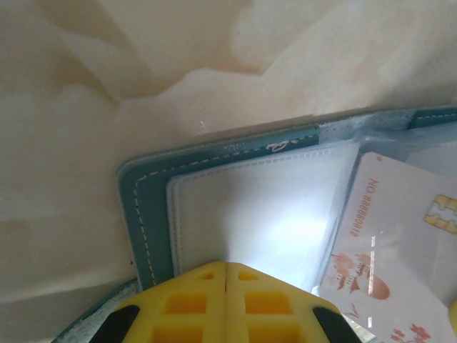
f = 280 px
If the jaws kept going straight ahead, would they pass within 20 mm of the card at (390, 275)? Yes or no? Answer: no
